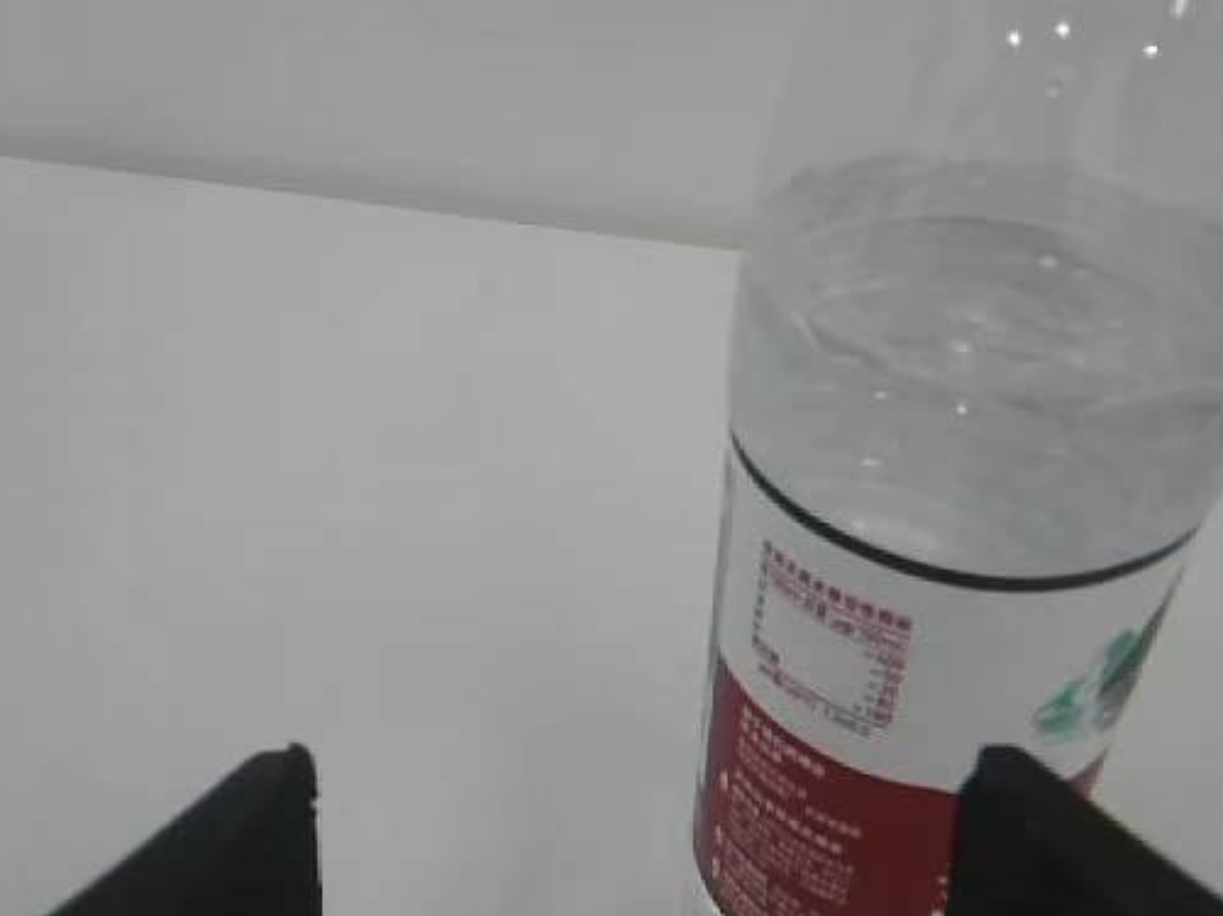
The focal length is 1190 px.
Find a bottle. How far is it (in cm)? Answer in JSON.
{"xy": [1016, 282], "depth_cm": 12.5}
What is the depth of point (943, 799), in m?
0.16
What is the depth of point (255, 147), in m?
0.50
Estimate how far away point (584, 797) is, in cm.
26.3
